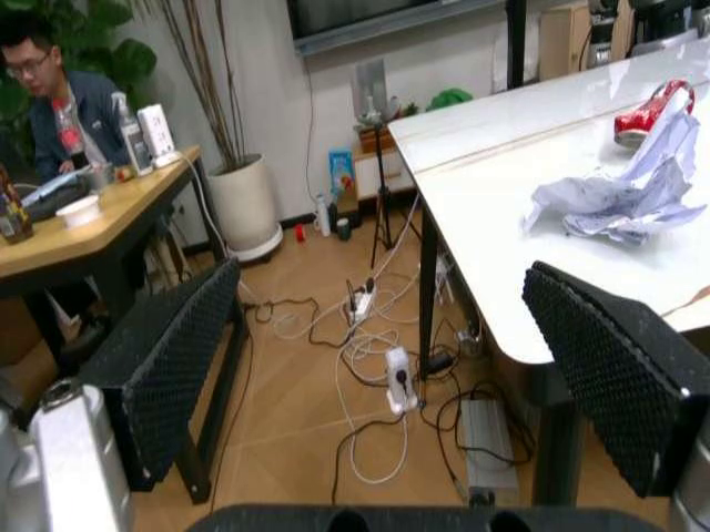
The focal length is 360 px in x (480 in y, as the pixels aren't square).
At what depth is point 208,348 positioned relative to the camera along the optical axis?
0.114m

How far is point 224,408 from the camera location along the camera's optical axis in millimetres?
1407

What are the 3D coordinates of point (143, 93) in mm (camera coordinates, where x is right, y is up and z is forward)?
(-1397, 853, 2353)

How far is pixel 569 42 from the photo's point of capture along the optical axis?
2199 mm

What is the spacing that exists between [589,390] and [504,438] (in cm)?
111.3

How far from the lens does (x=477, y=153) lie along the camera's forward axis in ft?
1.994

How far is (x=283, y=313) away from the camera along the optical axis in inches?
74.87

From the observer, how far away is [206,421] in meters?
1.325

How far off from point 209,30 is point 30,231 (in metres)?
1.646

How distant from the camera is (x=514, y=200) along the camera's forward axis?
17.65 inches

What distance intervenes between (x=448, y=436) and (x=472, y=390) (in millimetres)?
177

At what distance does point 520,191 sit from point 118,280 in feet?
3.040

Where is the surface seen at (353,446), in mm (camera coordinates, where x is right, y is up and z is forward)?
(-5, -460, 1217)

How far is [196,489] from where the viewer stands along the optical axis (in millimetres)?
1138

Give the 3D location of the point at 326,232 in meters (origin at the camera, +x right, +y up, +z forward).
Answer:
(-0.194, 0.176, 2.505)

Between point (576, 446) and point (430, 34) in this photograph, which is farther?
point (430, 34)

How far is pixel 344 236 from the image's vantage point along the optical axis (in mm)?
2387

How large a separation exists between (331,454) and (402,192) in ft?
4.994

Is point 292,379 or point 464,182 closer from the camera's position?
point 464,182

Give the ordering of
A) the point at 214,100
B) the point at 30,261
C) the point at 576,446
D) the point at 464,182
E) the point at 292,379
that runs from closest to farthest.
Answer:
the point at 576,446
the point at 464,182
the point at 30,261
the point at 292,379
the point at 214,100

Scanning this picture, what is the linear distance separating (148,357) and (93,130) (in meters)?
2.000

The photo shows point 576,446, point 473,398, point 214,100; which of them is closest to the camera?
point 576,446

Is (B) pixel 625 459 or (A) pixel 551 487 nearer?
(B) pixel 625 459
